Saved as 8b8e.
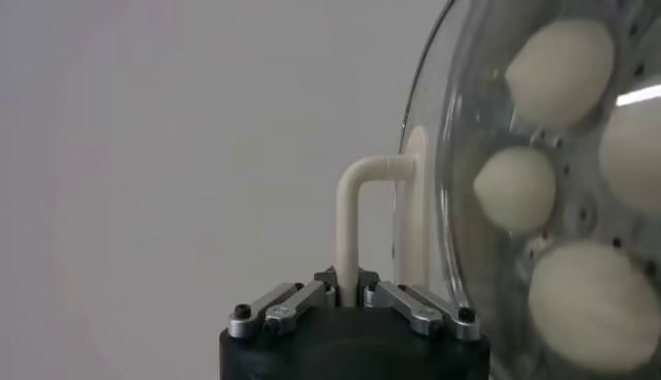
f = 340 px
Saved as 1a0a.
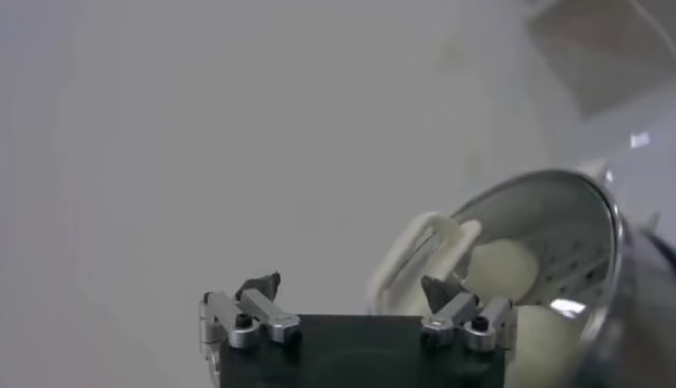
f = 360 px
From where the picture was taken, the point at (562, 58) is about thirty-three inches away.
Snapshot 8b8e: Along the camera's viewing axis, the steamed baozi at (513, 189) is twelve inches out.
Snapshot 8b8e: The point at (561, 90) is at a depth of nine inches.
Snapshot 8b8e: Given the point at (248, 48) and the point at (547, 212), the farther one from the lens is the point at (248, 48).
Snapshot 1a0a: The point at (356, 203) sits twenty-five inches from the camera.
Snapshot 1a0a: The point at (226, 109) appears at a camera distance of twenty-four inches.
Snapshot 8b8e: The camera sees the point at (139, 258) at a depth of nineteen inches.
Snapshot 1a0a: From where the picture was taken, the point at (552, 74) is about thirty-three inches away.
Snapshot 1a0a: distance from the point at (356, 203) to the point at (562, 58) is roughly twenty-five inches
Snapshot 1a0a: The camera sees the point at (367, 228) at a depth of twenty-five inches.
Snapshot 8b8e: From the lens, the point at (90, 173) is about twenty inches away.
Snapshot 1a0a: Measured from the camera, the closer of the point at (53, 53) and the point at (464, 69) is the point at (53, 53).
